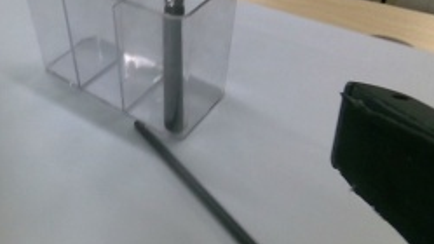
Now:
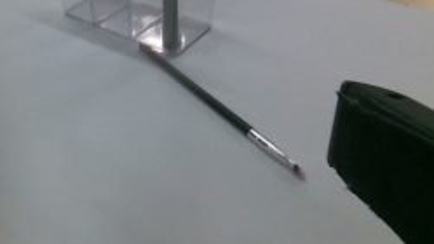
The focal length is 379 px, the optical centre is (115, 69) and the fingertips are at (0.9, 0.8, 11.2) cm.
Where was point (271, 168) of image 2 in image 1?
out of view
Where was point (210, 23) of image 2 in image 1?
[221, 92]
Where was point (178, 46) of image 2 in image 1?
[182, 126]
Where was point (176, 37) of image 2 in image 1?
[180, 115]
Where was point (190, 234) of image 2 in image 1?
out of view
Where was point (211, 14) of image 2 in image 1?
[222, 80]
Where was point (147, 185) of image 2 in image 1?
out of view
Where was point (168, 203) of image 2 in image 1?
out of view
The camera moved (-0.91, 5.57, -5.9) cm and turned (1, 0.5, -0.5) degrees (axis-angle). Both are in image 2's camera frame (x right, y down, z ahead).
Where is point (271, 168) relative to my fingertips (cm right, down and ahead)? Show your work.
Match in image 1: out of view, so can't triangulate
Estimated depth ≈ 19.8 cm
Right of the camera = (x − centre x) × depth ÷ focal length = (271 − 115) × 19.8 ÷ 379 = 8.1 cm
Down from the camera = (y − centre y) × depth ÷ focal length = (168 − 69) × 19.8 ÷ 379 = 5.2 cm
From the fingertips = (right, down, depth) − fingertips = (8.1, 5.2, 19.8) − (0.9, 0.8, 11.2) = (7.2, 4.4, 8.6) cm
Between the fingers? no
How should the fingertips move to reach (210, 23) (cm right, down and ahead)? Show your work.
Match in image 1: (221, 92)
Lens distortion: small
Without the rotation = (221, 92) rotated by (-1, -0.5, 0.5) degrees = (217, 99)
Shift in y = 99 − 23 = 76 px
Pixels from centre = 99 − 69 = 30 px
Depth = (focal length × move down − pixels from centre × move ahead) ÷ shift = (379 × 5.57 − 30 × (-5.9)) ÷ 76 = (2111.03 − (-177)) ÷ 76 = 2288.03 ÷ 76 = 30.1 cm
Right of the camera = (x − centre x) × depth ÷ focal length = (210 − 115) × 30.1 ÷ 379 = 7.5 cm
Down from the camera = (y − centre y) × depth ÷ focal length = (23 − 69) × 30.1 ÷ 379 = -3.7 cm
From the fingertips = (right, down, depth) − fingertips = (7.5, -3.7, 30.1) − (0.9, 0.8, 11.2) = (6.6, -4.5, 18.9) cm
Between the fingers? no
